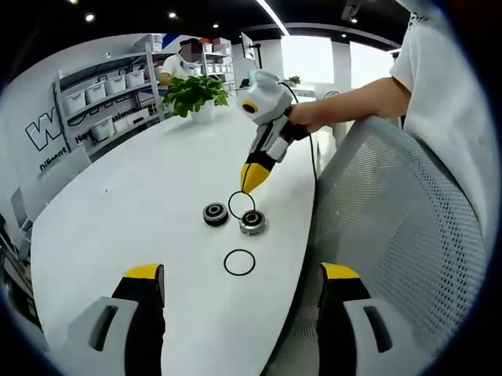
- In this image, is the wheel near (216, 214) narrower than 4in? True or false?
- true
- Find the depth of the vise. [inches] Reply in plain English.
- I don't see any vise in this image.
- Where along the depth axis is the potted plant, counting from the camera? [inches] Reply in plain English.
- Estimated at 28.1in.
